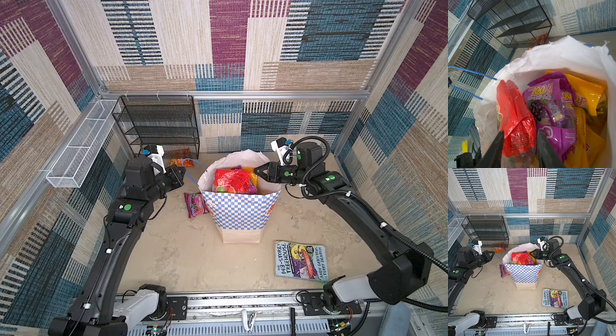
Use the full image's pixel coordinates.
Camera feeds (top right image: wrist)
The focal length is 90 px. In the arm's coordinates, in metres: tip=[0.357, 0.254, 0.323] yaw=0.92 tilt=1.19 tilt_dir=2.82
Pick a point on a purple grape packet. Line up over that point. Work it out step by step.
Purple grape packet: pixel (550, 102)
Going straight down, the gripper lands at: (556, 143)
Offset right in the picture: about 0.004 m
Offset up in the picture: about 0.066 m
Picture right, in the arm's axes = (cos(yaw), sin(yaw)) = (cos(0.92), sin(0.92)) = (0.606, 0.796)
Picture up, in the arm's axes = (-sin(yaw), cos(yaw)) = (-0.796, 0.606)
Move = offset right * picture right + offset up * picture up = 0.004 * (0.606, 0.796) + 0.066 * (-0.796, 0.606) = (-0.050, 0.043) m
Target = tip + move = (0.357, 0.254) + (-0.050, 0.043) = (0.307, 0.297) m
Distance to move = sqrt((-0.050)^2 + 0.043^2) = 0.066 m
Lined up to begin with (within 0.02 m)? 0.066 >= 0.02, so no
